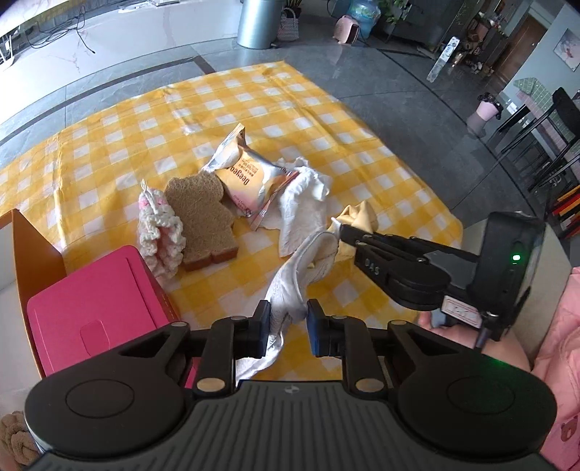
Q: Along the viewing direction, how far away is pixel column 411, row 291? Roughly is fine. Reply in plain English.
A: 16 centimetres or so.
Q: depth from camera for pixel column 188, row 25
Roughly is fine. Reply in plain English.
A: 109 centimetres.
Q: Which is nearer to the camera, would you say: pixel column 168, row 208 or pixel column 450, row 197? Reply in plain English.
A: Pixel column 168, row 208.
